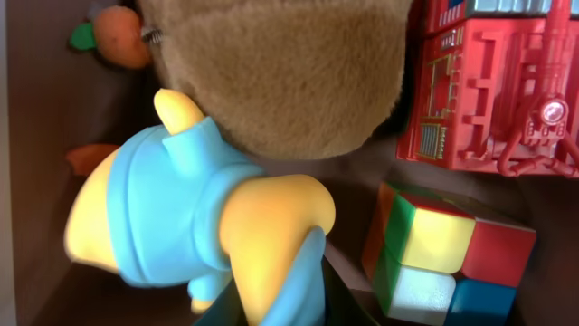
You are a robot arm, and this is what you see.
point (34,282) depth (from camera) ... 9.9 cm
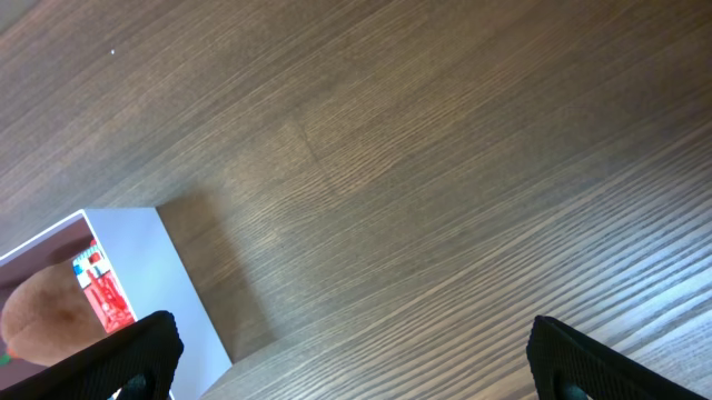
point (179,259) depth (from camera) ... 38.2 cm
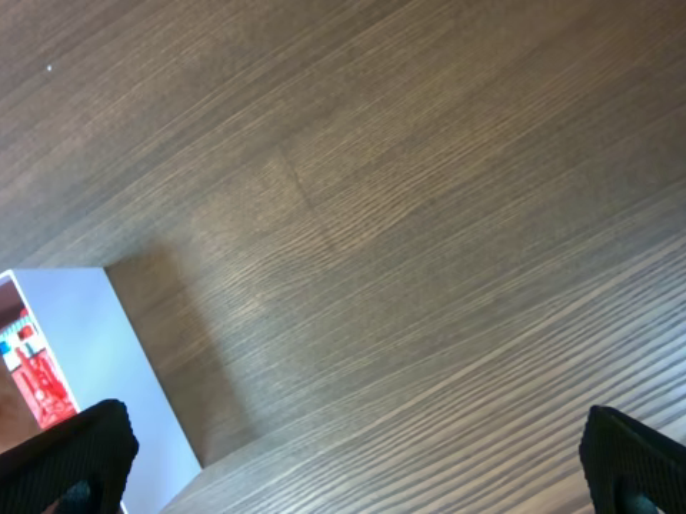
point (445,487) depth (from camera) ... 34.8 cm
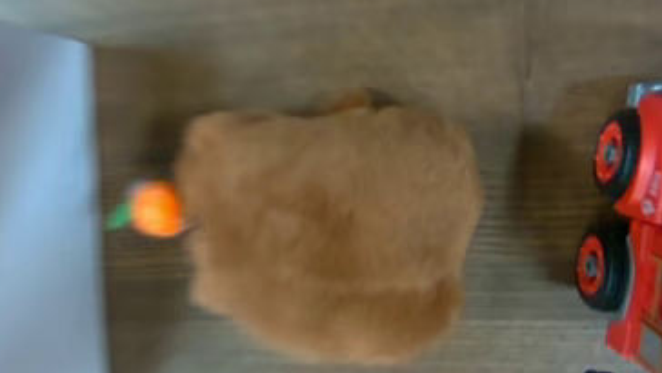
point (535,239) depth (from camera) ... 24.6 cm
